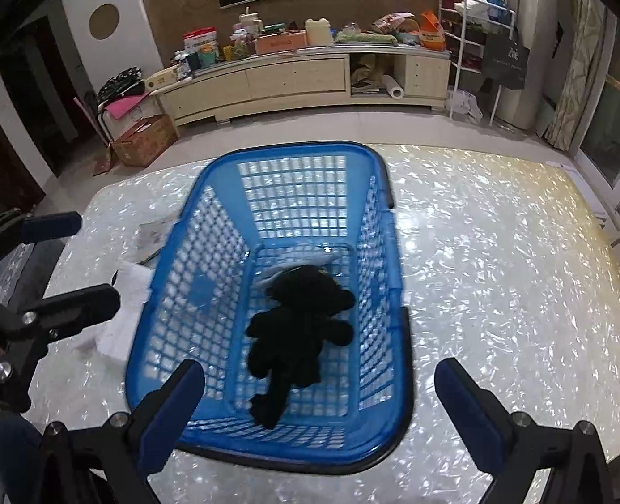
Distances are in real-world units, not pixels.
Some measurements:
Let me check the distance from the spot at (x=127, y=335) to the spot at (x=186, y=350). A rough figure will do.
They're about 6 inches apart.
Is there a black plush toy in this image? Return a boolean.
true
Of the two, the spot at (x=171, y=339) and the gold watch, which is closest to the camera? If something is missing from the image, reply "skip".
skip
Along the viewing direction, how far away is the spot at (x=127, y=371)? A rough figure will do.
Close to 6 inches.
